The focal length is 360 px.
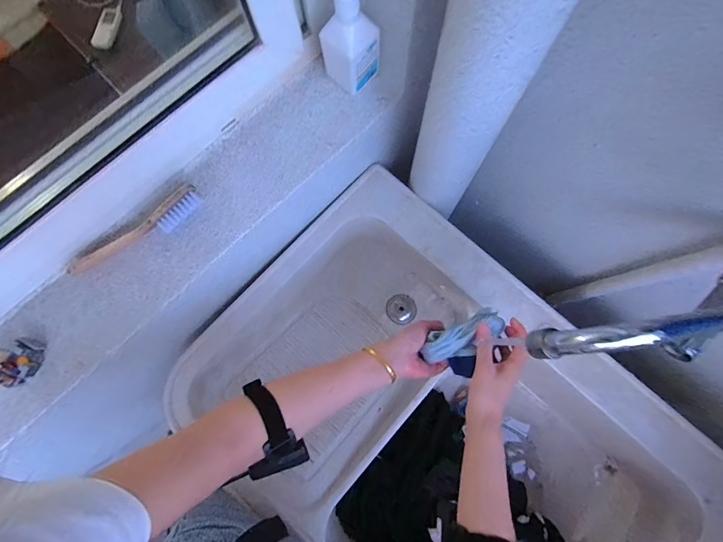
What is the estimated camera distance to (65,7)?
115.3 cm

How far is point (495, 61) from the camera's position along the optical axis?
33.8cm

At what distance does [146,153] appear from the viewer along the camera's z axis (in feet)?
1.536

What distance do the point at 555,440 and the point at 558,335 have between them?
1.992 feet

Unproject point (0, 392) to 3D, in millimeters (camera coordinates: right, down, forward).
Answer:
(-482, 162, 476)

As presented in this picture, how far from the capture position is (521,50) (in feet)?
1.068

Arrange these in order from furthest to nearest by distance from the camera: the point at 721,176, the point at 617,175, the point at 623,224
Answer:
the point at 623,224 > the point at 617,175 > the point at 721,176

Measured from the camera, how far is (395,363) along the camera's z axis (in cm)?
47.4

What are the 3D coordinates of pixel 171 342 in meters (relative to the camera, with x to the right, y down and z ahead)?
(-0.317, 0.119, 0.596)

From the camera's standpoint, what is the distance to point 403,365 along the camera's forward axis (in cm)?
47.8

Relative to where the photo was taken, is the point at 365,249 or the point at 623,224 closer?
the point at 623,224

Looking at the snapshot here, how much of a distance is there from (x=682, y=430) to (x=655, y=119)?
1.620ft

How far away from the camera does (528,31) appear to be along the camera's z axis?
0.305 m

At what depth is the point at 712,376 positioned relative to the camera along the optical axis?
708mm

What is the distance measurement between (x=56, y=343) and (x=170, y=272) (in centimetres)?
18.0

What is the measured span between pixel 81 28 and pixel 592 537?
1.927 meters

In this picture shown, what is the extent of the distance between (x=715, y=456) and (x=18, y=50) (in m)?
2.015

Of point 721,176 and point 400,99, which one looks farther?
point 400,99

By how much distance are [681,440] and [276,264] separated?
28.84 inches

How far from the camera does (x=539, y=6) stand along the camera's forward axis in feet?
0.924

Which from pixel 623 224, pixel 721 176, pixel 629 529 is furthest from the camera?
pixel 629 529

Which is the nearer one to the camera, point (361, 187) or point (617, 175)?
point (617, 175)

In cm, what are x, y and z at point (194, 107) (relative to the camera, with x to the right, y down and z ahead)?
(-22.2, -21.7, 47.3)
